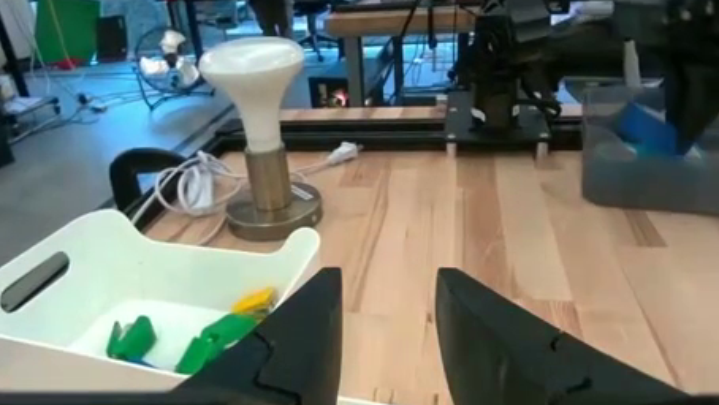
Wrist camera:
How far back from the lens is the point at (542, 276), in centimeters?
about 40.9cm
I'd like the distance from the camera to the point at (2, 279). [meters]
about 0.318m
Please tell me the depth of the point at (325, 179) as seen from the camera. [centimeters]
about 60.3cm
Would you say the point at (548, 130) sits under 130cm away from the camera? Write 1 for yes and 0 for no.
1
